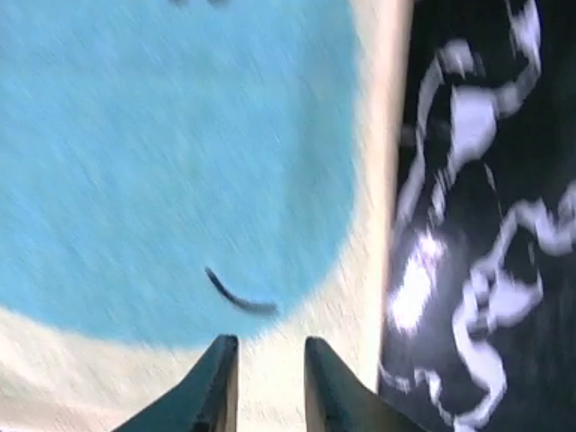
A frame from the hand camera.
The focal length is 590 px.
**Okay, point (9, 213) versus point (516, 396): which one's closer to the camera?**
Point (516, 396)

**Let me know the depth of point (380, 12).**
Approx. 183mm

**Estimate the distance between the camera and point (168, 159).**
Approx. 212mm

**How much farther into the scene does point (36, 87) lie than point (491, 100)?**
Approx. 34mm

**how far away is point (214, 99) from point (516, 396)**
Approx. 150mm

**Measure the straight-line distance from point (168, 159) to point (9, 213).**
Approx. 80mm

